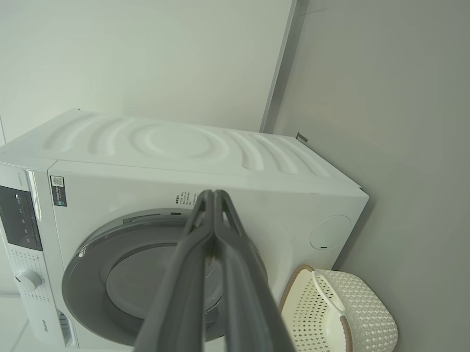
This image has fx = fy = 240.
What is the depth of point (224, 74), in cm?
100.1
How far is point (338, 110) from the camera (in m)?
0.732
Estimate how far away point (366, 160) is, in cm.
60.9
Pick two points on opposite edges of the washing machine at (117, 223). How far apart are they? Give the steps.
Real span ≈ 86.5 cm
Edge pixels: (9, 260), (319, 156)
Span in the image = √((319 - 9)² + (260 - 156)²) = 327 px
